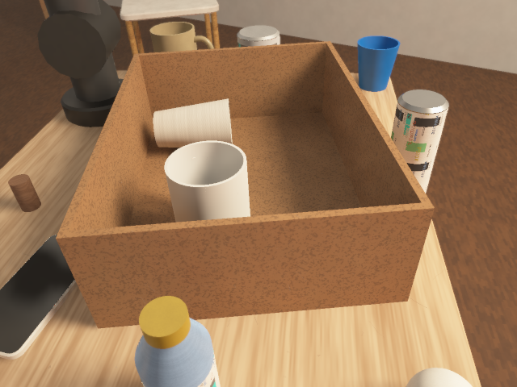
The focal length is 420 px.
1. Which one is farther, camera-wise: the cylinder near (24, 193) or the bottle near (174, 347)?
The cylinder is the more distant one.
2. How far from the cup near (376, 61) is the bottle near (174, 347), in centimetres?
The distance is about 63.0 cm.
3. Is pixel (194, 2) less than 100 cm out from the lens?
no
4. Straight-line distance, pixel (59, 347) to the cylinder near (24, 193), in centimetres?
Looks like 22.6 cm.
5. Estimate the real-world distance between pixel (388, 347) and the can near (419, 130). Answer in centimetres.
The distance is about 22.8 cm.
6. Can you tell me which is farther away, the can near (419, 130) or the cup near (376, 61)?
The cup sits farther back.
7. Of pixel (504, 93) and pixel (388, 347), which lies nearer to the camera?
That would be pixel (388, 347).
